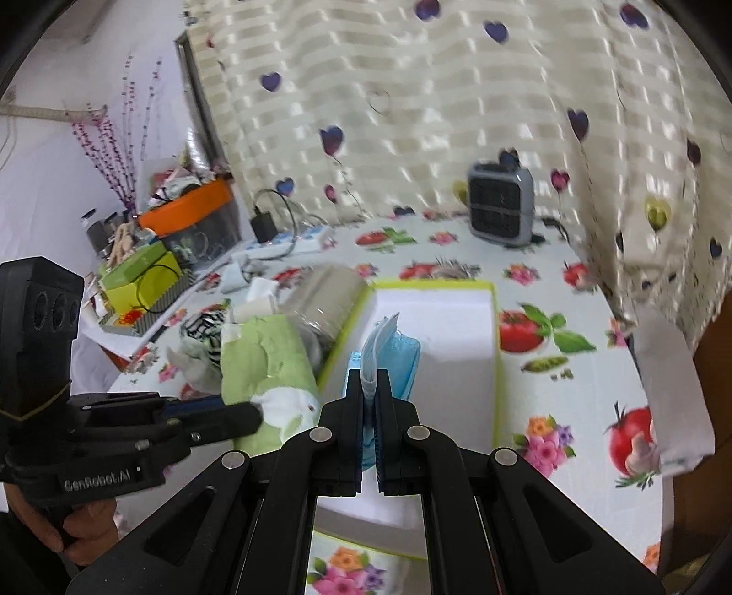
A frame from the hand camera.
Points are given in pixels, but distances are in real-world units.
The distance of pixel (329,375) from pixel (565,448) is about 22.0 centimeters.
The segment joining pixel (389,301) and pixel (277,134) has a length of 47.8 centimeters.
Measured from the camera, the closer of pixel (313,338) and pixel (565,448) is pixel (565,448).
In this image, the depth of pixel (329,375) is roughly 25.3 centimeters.
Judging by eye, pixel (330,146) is 51.8 centimeters from the camera.
